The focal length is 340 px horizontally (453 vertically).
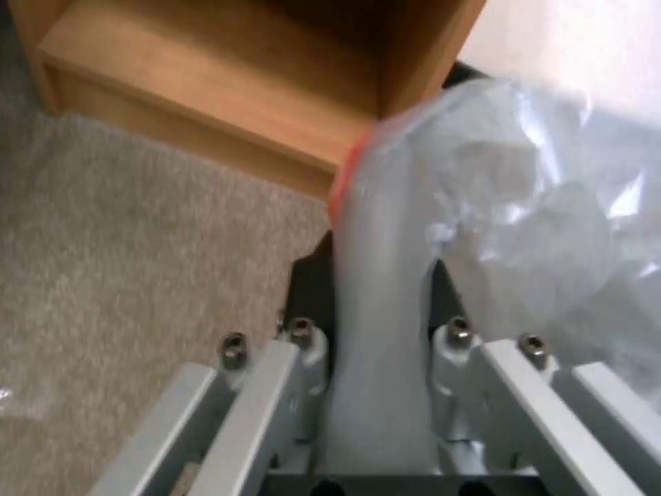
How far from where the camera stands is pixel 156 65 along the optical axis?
367mm

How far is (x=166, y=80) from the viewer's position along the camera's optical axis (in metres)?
0.36

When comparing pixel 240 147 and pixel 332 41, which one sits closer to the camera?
pixel 240 147

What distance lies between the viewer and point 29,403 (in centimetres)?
28.1

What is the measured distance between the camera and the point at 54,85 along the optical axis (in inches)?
13.96

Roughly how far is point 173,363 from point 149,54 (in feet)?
0.82

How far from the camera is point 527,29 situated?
0.60m

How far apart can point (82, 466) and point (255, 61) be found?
35.9cm

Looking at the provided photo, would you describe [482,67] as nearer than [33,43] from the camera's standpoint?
No

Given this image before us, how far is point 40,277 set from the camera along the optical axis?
1.037ft

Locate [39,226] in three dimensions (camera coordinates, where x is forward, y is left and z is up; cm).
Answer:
(33.1, 28.6, 1.4)

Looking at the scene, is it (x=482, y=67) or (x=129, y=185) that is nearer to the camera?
(x=129, y=185)

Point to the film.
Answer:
(516, 227)

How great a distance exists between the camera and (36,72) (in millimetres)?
342

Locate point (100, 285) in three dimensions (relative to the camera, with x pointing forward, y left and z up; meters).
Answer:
(0.330, 0.225, -0.030)

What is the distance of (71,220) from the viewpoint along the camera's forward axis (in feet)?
1.12

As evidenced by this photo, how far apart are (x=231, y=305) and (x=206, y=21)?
0.27 meters

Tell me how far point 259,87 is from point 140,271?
205 mm
